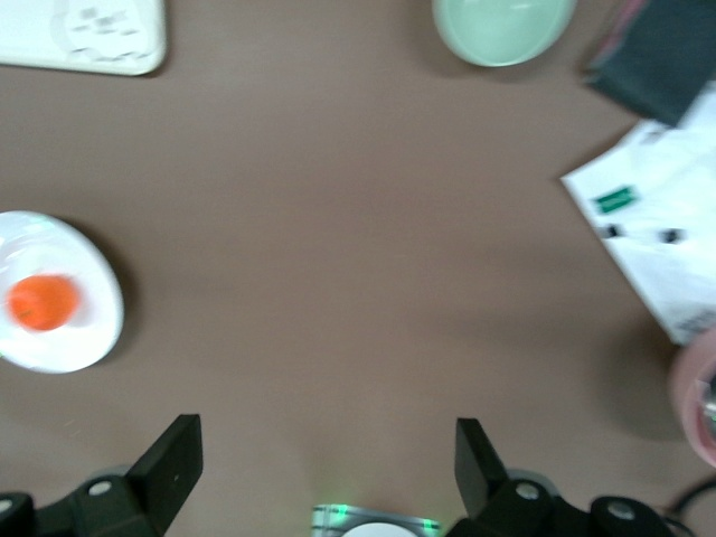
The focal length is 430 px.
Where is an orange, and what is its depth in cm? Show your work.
Location: (43, 301)
Edge pixels: (43, 275), (43, 330)
Span in pixels = 330 − 275 = 55 px
Actual span ≈ 7.1 cm
Depth = focal length × actual span ÷ span in pixels = 430 × 7.1 ÷ 55 = 55.5 cm
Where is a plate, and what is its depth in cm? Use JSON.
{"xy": [38, 245], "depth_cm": 57.3}
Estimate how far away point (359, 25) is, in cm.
46.8
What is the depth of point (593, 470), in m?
0.608
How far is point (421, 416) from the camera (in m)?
0.608
